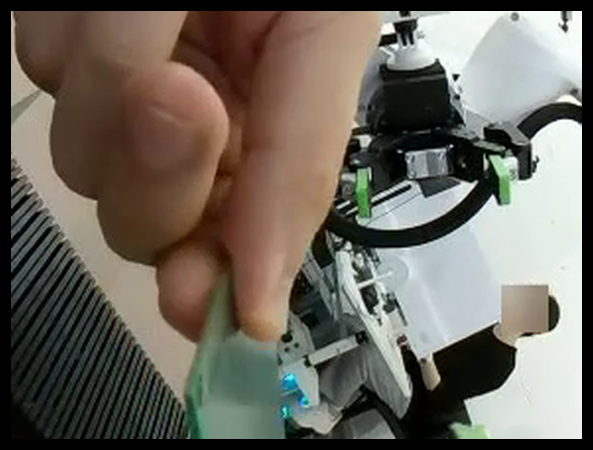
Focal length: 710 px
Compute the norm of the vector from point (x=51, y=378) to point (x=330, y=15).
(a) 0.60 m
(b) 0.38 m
(b) 0.38 m
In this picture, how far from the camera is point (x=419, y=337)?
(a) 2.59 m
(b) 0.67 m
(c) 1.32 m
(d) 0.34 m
(a) 2.59 m
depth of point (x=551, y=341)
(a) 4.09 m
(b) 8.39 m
(a) 4.09 m
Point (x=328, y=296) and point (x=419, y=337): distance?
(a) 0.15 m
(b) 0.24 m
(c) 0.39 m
(c) 0.39 m
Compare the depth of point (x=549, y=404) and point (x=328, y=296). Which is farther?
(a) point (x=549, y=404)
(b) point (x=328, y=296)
(a) point (x=549, y=404)
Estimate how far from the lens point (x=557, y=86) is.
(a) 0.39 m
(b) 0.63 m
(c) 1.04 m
(b) 0.63 m
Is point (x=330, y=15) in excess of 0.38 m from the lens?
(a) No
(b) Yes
(a) No
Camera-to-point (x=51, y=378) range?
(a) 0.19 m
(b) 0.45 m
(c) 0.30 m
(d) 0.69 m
(b) 0.45 m
